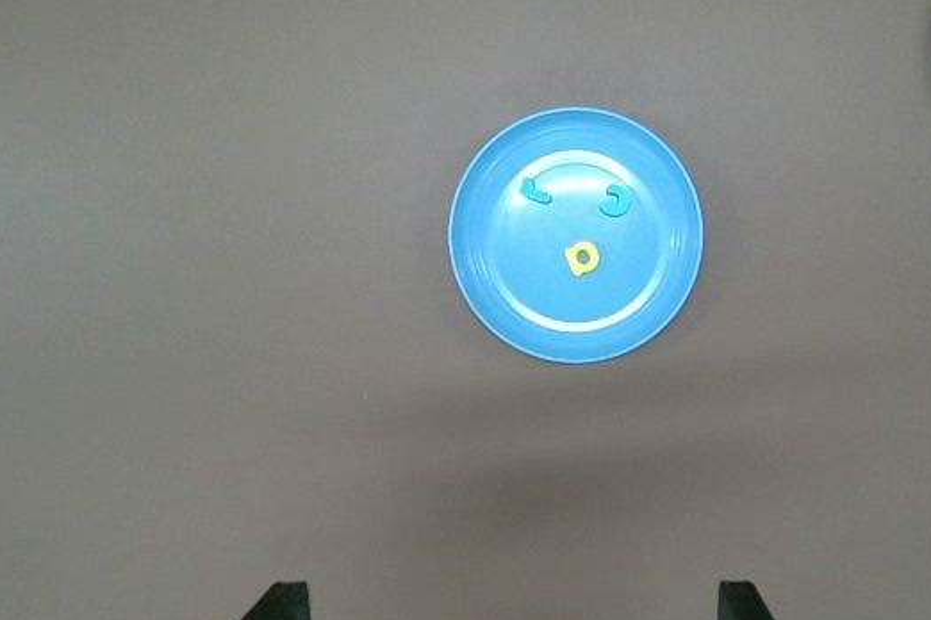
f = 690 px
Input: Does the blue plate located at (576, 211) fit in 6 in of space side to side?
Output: nope
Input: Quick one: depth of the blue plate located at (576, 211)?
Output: It's roughly 21.8 in from the lens.
